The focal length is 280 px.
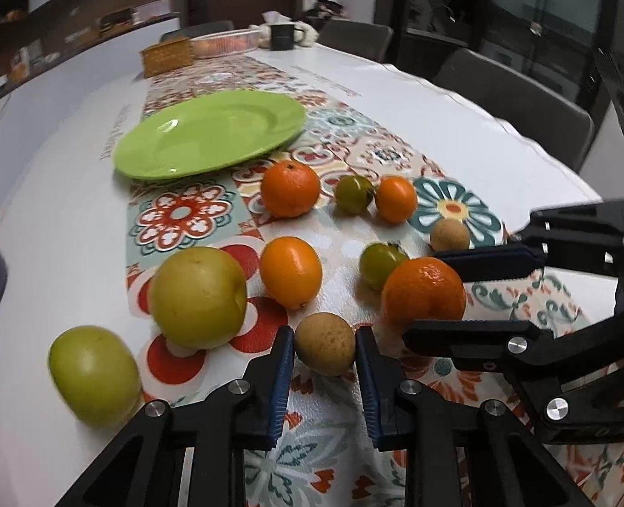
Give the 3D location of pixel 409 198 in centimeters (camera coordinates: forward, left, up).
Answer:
(18.3, -6.6, 3.8)

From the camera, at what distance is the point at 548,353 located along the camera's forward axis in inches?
2.38

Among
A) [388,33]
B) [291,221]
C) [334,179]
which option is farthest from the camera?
[388,33]

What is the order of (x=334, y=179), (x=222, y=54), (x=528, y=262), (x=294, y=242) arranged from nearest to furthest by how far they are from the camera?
(x=528, y=262), (x=294, y=242), (x=334, y=179), (x=222, y=54)

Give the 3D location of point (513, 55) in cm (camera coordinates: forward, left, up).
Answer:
(144.8, -163.4, 167.3)

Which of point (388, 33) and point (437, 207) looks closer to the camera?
point (437, 207)

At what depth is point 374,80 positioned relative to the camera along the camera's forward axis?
488 millimetres

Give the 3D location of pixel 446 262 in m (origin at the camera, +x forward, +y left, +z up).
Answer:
(0.130, -0.067, -0.004)

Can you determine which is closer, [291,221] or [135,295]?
[135,295]

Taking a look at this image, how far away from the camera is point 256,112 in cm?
32.1

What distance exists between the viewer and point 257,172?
0.790 ft

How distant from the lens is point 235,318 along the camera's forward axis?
122mm

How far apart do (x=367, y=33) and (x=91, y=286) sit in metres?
0.953

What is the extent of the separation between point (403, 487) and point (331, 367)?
7.0cm

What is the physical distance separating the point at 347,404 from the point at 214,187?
194 millimetres

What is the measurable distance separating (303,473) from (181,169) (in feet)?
0.761

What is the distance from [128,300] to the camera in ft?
0.503

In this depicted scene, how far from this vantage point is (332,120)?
0.321 m

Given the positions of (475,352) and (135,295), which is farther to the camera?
(135,295)

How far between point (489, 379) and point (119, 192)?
1.101 ft

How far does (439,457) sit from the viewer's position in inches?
1.88

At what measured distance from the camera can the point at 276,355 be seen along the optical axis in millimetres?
99

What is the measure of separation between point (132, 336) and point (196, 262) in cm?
7.4
